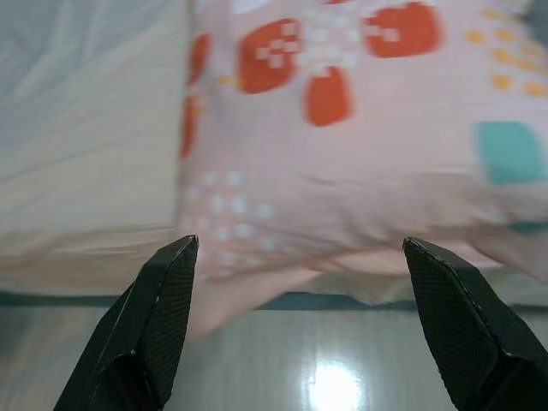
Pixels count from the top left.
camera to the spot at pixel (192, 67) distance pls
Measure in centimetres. 34.9 cm
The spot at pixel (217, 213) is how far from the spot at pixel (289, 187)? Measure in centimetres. 6.2 cm
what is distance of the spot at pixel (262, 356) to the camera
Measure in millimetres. 719 mm
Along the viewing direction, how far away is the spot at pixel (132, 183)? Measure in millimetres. 442 mm
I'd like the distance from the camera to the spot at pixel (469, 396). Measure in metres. 0.076 m
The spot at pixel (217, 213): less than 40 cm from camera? yes
